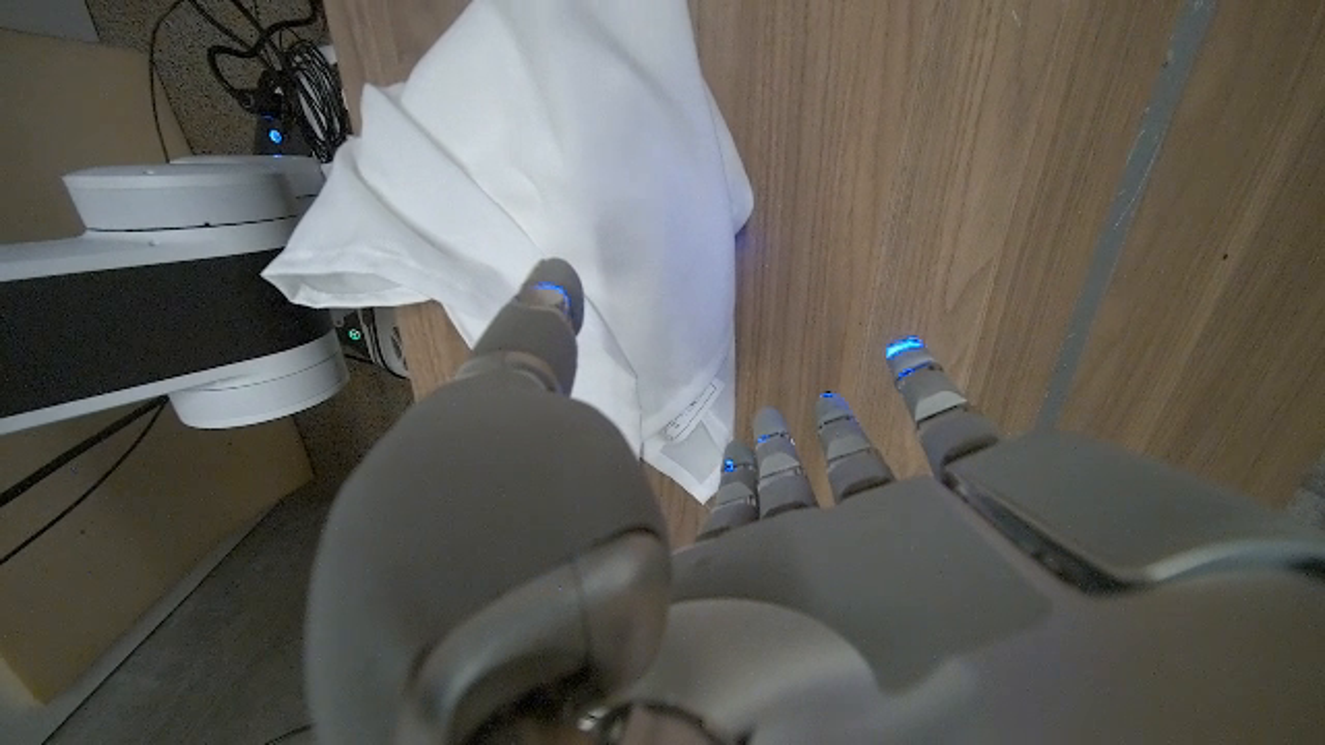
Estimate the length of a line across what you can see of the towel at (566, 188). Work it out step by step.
Physical span ≈ 19.8 cm
Edge pixels: (365, 89), (734, 271)
Span in pixels = √((734 − 365)² + (271 − 89)²) = 411 px
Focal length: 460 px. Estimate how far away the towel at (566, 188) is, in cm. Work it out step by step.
Depth = focal length × physical span ÷ span in pixels = 460 × 19.8 ÷ 411 = 22.2 cm
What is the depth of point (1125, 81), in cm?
26.7
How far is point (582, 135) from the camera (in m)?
0.204
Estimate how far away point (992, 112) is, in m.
0.269
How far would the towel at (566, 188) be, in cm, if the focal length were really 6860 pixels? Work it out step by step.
Depth = focal length × physical span ÷ span in pixels = 6860 × 19.8 ÷ 411 = 330.5 cm
